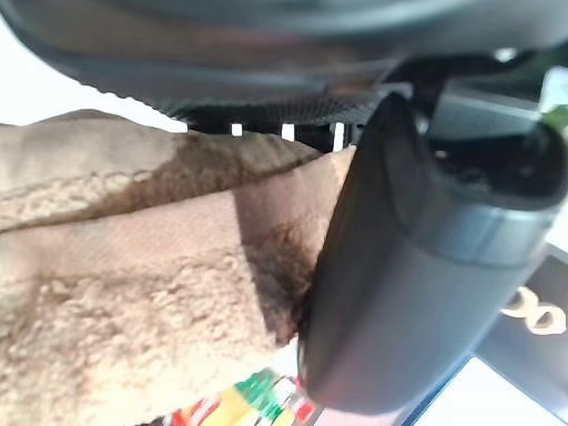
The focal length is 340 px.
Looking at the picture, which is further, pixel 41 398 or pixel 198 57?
pixel 41 398

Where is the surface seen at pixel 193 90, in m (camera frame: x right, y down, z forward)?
(-0.018, -0.024, 0.066)

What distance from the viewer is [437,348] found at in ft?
0.249

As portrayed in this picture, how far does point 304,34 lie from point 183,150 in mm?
50

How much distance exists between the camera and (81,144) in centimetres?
9.0

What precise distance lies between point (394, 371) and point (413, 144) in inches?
2.21

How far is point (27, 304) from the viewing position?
8.7cm

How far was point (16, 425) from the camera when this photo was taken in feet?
0.263

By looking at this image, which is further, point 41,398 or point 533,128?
point 41,398

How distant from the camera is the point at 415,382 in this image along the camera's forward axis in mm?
84

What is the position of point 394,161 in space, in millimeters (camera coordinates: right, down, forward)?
(21, -10, 62)

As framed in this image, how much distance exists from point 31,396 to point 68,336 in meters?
0.015

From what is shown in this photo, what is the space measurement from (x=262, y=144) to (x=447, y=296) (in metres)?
0.057

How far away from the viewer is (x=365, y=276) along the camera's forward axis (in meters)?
0.073

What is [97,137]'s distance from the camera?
90 millimetres

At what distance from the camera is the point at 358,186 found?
75 millimetres

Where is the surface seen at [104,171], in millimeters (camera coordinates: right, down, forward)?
(-47, -11, 89)

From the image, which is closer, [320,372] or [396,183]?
[396,183]

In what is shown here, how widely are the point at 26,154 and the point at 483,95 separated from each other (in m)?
0.107

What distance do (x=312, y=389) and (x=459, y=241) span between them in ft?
0.199

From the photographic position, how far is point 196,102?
0.076 m
